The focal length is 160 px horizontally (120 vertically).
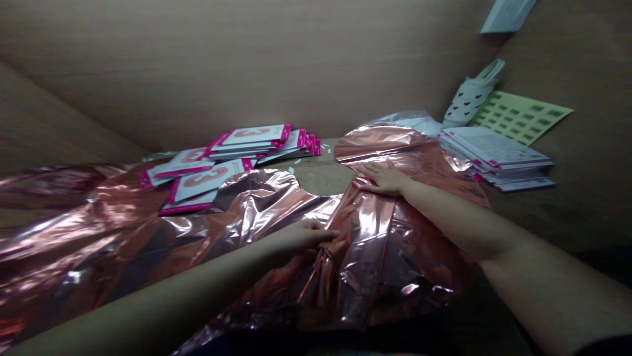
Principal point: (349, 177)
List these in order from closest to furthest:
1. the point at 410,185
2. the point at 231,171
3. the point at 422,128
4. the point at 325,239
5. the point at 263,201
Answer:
the point at 325,239, the point at 410,185, the point at 263,201, the point at 231,171, the point at 422,128

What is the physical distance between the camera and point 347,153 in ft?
1.68

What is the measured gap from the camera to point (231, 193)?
37.3cm

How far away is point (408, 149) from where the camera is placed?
1.639ft

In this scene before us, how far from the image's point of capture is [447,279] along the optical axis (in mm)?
250

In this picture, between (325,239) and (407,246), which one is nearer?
(325,239)

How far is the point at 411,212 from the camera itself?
0.35 m

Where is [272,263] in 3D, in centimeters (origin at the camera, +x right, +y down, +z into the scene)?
(-9.2, 13.6, 18.9)

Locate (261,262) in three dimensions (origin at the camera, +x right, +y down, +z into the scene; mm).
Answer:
(-99, 127, 179)

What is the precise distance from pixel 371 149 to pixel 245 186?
0.38 metres

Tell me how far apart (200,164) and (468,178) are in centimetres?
73.3

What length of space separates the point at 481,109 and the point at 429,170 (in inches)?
13.31

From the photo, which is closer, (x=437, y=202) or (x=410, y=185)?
(x=437, y=202)

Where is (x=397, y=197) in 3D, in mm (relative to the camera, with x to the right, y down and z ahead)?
(113, 59, 371)

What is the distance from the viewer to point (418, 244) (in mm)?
291

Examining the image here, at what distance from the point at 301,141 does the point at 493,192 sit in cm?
54.5

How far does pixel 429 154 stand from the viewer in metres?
0.48

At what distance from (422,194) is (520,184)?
29.3 centimetres

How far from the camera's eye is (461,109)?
0.50m

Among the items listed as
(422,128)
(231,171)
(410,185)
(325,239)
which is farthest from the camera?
(422,128)

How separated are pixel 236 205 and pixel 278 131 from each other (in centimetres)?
31.0

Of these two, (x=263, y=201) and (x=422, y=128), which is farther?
(x=422, y=128)

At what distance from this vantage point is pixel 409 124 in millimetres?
538
